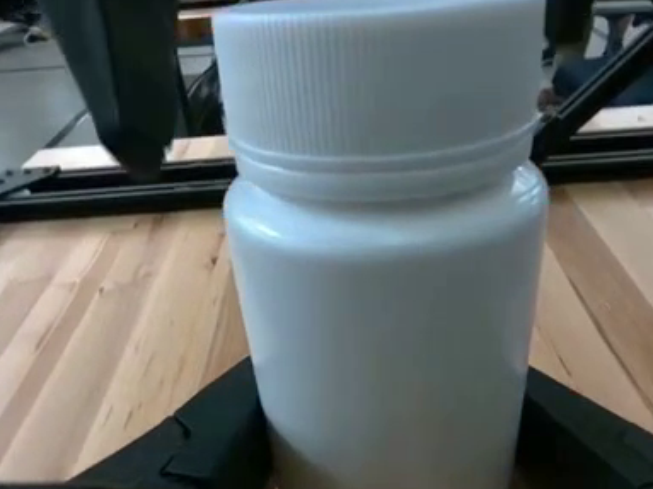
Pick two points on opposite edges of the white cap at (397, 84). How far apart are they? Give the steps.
Real size ~ 3.2 cm
Endpoints: (222, 95), (541, 76)
Size in the image = sqrt((541 - 222)**2 + (95 - 76)**2) = 320 px
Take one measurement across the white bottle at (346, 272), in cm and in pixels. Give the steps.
Real size ~ 3.5 cm
Endpoints: (236, 278), (537, 264)
Size in the image = sqrt((537 - 236)**2 + (278 - 264)**2) = 301 px
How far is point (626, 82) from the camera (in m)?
0.469
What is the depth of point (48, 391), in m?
0.348
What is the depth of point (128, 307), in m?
0.412
